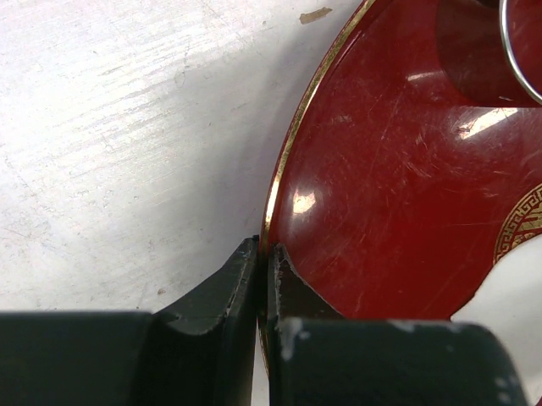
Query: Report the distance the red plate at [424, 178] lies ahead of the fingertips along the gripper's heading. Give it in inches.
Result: roughly 1.2 inches
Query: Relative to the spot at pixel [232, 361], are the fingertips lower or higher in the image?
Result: higher
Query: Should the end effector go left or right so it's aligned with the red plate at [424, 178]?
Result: right
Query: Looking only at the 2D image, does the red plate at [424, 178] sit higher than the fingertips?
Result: yes
